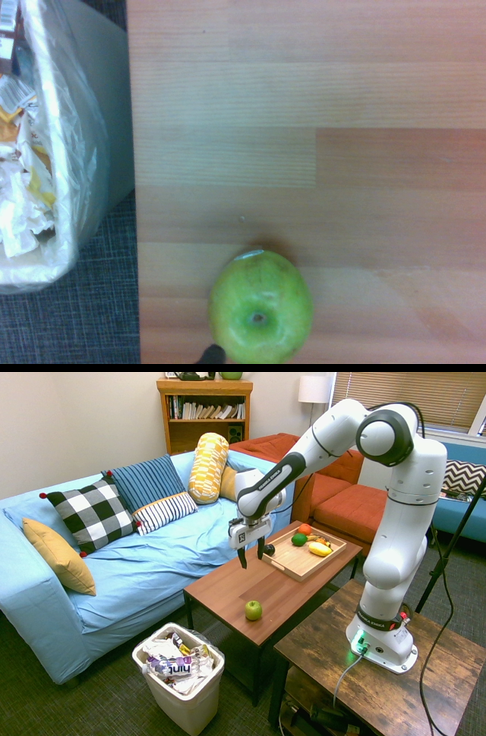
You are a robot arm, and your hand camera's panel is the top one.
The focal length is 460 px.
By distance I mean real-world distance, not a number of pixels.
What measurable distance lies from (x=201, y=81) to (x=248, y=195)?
85 mm

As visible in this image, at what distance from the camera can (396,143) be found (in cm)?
30.8

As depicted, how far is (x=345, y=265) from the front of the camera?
12.73 inches

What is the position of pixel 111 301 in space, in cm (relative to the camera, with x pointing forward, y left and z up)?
(93.8, 26.8, -25.3)

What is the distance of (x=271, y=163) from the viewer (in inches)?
12.47

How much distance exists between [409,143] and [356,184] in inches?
1.72

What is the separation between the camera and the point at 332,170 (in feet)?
1.029

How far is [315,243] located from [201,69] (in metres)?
0.144

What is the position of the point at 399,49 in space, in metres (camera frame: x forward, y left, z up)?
(0.302, -0.101, 0.083)

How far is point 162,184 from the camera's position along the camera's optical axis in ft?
1.067

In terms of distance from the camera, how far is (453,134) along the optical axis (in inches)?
12.05

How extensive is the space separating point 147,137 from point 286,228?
0.116 meters

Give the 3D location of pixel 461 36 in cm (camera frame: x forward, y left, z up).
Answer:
(29.8, -13.9, 9.1)

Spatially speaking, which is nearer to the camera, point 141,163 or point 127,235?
point 141,163

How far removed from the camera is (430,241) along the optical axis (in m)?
0.317

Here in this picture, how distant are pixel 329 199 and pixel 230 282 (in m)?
0.090

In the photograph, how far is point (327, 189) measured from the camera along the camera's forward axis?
317mm

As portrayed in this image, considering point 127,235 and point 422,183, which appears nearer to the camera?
point 422,183

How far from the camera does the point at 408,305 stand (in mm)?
324

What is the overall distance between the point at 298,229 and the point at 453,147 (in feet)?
0.381
